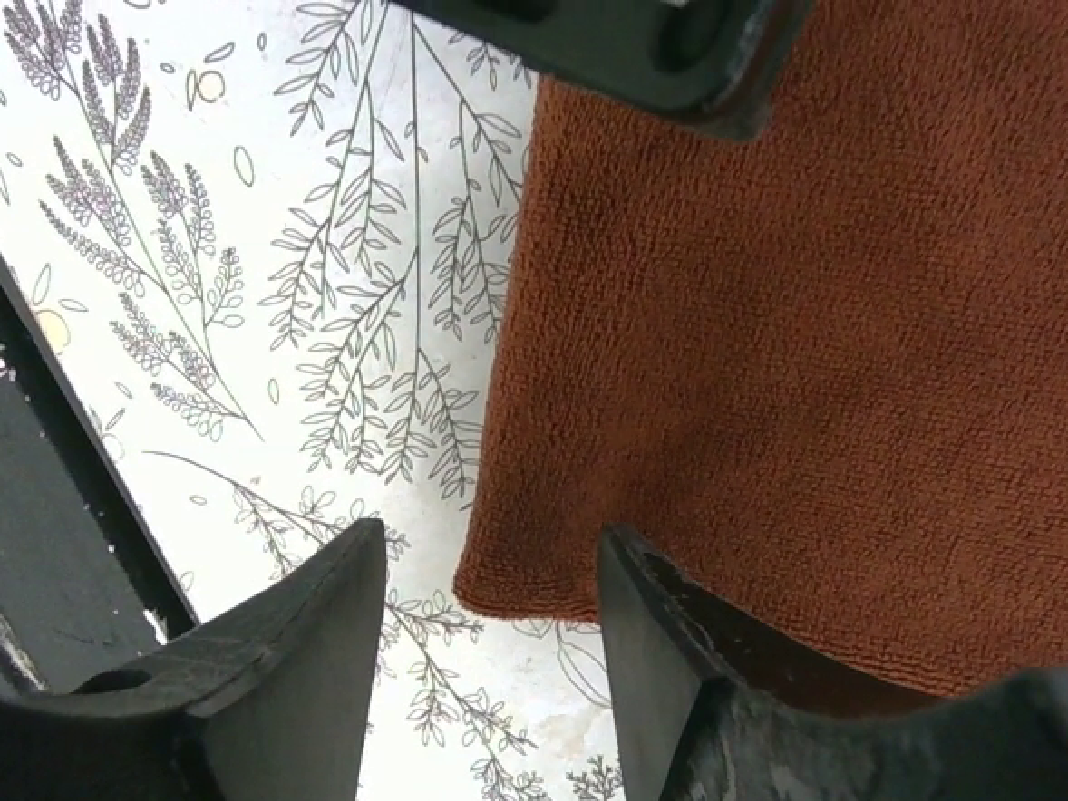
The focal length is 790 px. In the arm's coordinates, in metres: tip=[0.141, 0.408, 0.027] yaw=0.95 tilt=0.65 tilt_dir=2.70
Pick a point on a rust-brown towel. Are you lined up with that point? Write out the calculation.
Rust-brown towel: pixel (878, 352)
Where the gripper would land if lowered vertically: (492, 525)
Offset right in the image ~ 0.070 m
Offset up in the image ~ 0.035 m
Image right, in the arm's axes = (cos(yaw), sin(yaw)) = (cos(0.95), sin(0.95)) = (0.582, 0.813)
Image up, in the arm's axes = (-sin(yaw), cos(yaw)) = (-0.813, 0.582)
Move = offset right * image right + offset up * image up = 0.070 * (0.582, 0.813) + 0.035 * (-0.813, 0.582) = (0.012, 0.077) m
Target = tip + move = (0.141, 0.408) + (0.012, 0.077) = (0.153, 0.485) m
Length of the move = sqrt(0.012**2 + 0.077**2) = 0.078 m
Lined up (within 0.02 m)? 0.078 >= 0.02, so no
